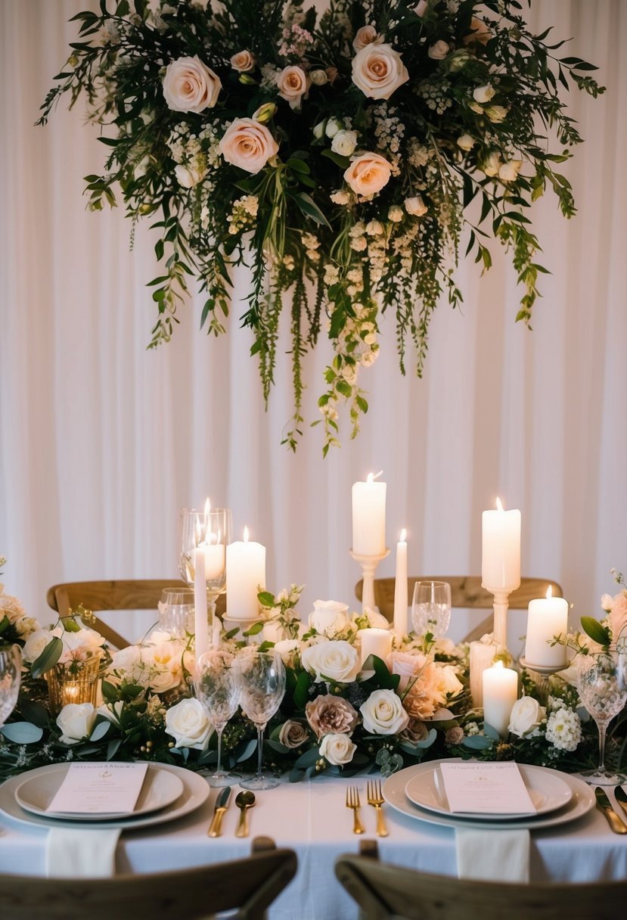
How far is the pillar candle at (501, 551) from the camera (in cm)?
178.3
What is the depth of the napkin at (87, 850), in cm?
128.9
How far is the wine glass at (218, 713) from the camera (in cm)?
146.3
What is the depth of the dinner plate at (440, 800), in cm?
144.4
